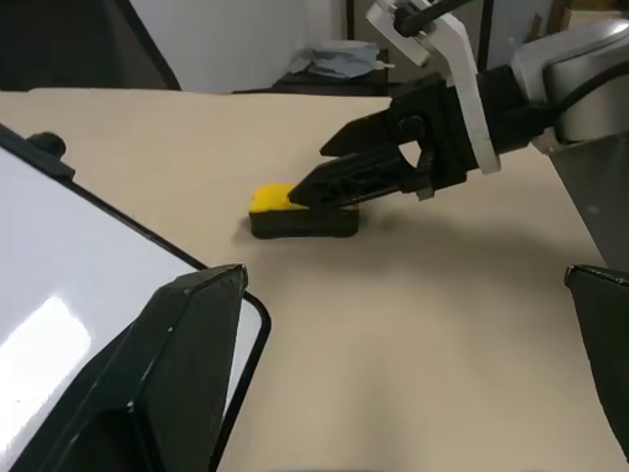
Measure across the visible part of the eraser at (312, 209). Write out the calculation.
Physical size ≈ 7.0 cm
Edges: (249, 209), (357, 209)
Size in the image = 357 - 249 = 108 px
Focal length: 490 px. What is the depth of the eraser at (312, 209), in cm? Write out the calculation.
Depth = focal length * physical size / size in the image = 490 * 7.0 / 108 = 31.8 cm
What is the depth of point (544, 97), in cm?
25.4
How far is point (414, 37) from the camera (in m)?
0.230
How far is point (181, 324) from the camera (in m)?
0.069
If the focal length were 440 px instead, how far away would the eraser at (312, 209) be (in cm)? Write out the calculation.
Depth = focal length * physical size / size in the image = 440 * 7.0 / 108 = 28.5 cm
